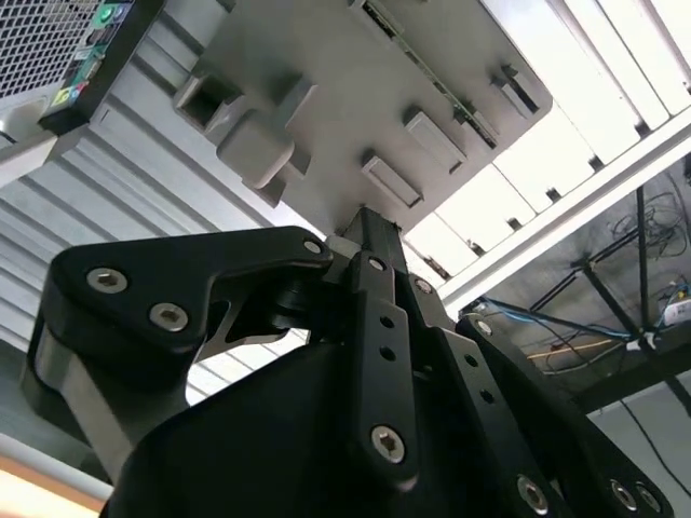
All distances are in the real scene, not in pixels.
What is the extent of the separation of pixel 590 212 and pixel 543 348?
129.0cm

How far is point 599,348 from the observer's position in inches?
58.74

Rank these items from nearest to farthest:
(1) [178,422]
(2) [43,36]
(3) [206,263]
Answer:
(1) [178,422] → (3) [206,263] → (2) [43,36]

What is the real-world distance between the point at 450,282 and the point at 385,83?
0.650ft

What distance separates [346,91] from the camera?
0.321 meters

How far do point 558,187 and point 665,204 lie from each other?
3.794 ft

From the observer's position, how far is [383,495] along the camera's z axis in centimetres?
6.1

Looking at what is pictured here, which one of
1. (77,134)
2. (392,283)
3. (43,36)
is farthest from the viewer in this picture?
(77,134)

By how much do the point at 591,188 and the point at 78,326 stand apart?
391 mm

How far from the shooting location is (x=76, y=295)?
6.9cm

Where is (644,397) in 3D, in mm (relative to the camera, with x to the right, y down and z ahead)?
(1082, 512, 1524)

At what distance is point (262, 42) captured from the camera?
30.7 centimetres

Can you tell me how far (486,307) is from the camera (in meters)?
1.398

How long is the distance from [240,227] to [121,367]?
332mm

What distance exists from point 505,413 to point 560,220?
13.51 inches

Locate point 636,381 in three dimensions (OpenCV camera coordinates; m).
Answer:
(1.046, 0.450, 1.512)

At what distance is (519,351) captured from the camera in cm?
12.0

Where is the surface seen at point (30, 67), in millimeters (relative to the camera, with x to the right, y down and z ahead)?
(-175, -105, 237)

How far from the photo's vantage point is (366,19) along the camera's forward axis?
276 mm

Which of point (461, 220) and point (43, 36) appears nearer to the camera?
point (43, 36)

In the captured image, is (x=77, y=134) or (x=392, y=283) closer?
(x=392, y=283)

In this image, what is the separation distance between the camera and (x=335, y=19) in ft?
0.972

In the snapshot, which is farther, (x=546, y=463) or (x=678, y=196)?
(x=678, y=196)
